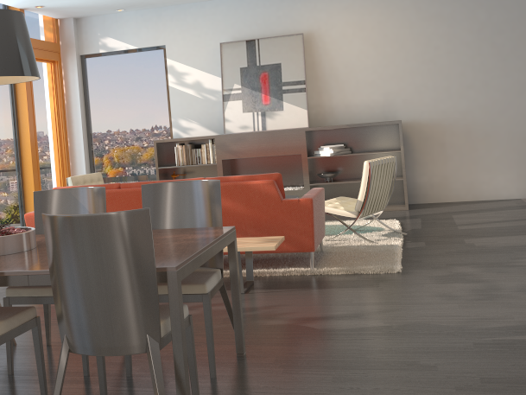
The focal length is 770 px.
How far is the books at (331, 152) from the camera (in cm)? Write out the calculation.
Edges: (317, 152), (351, 150)
Physical size ≈ 45.9 cm
Size in the image = √((351 - 317)² + (152 - 150)²) = 34 px
Depth = focal length · physical size / size in the image = 770 · 45.9 / 34 = 1039.5 cm
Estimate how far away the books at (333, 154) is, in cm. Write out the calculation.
Edges: (314, 154), (351, 152)
Physical size ≈ 50.9 cm
Size in the image = √((351 - 314)² + (154 - 152)²) = 37 px
Depth = focal length · physical size / size in the image = 770 · 50.9 / 37 = 1059.3 cm
